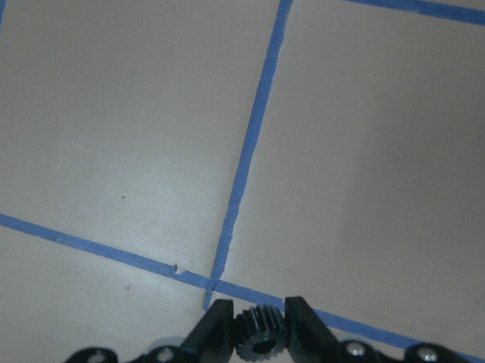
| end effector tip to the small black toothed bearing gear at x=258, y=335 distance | 3 cm |
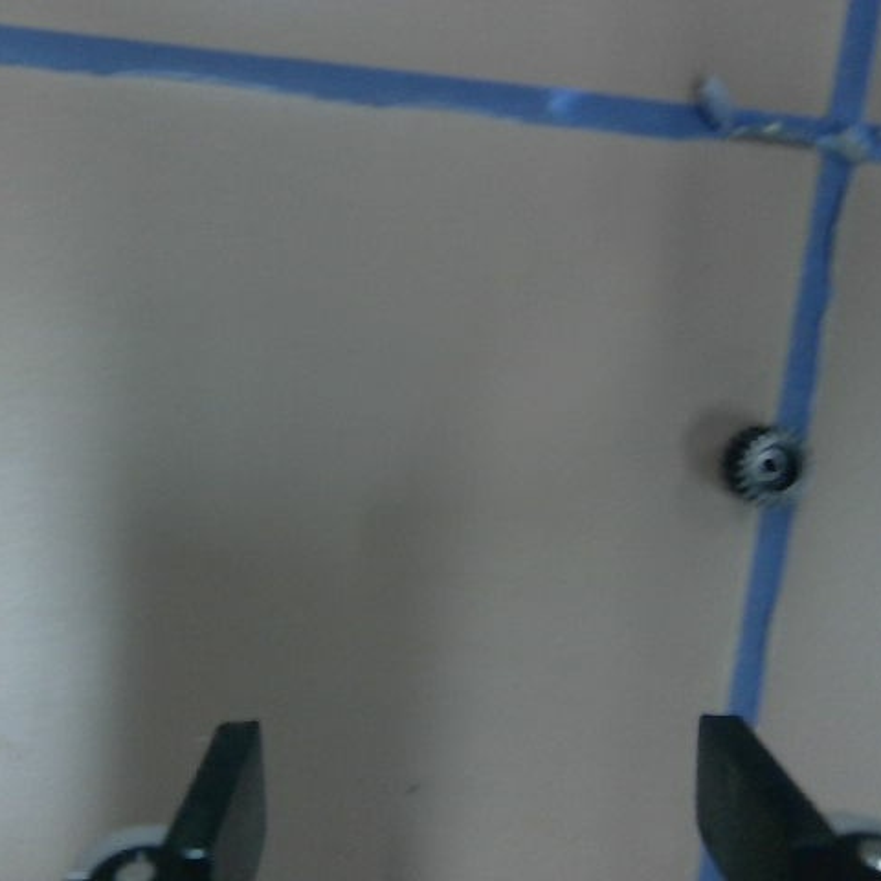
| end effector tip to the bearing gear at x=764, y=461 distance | 13 cm |
